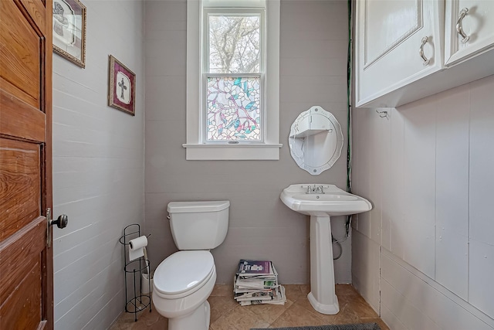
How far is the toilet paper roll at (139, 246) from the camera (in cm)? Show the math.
Endpoints: (145, 236), (129, 261)
True size ≈ 19.9 cm
Size in pixels = sqrt((145 - 129)^2 + (261 - 236)^2) = 30 px
Focal length ≈ 230 px
Depth = focal length * true size / size in pixels = 230 * 19.9 / 30 = 152.6 cm
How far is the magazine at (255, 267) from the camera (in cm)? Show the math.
Endpoints: (237, 267), (272, 268)
True size ≈ 27.1 cm
Size in pixels = sqrt((272 - 237)^2 + (268 - 267)^2) = 35 px
Depth = focal length * true size / size in pixels = 230 * 27.1 / 35 = 178.1 cm
